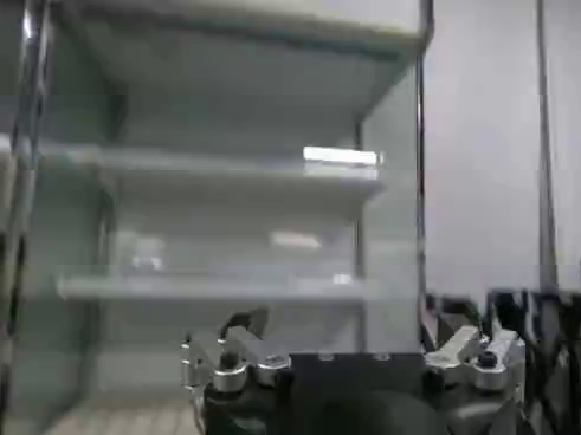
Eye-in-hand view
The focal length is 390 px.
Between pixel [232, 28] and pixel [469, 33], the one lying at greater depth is pixel [469, 33].
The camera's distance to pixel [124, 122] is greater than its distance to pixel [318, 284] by 41 centimetres.
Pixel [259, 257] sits 145 centimetres from the camera.
